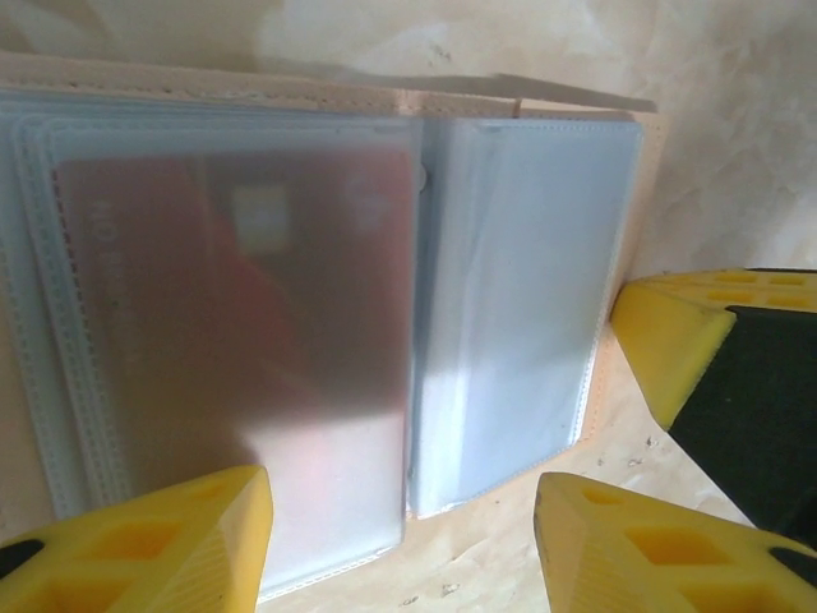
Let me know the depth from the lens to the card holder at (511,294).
11.8 cm
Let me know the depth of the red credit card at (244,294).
8.1 cm
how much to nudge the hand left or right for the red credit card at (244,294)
left 2.6 cm
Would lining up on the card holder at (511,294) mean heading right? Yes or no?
yes
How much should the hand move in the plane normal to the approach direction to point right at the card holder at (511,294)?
right 2.5 cm and up 2.4 cm
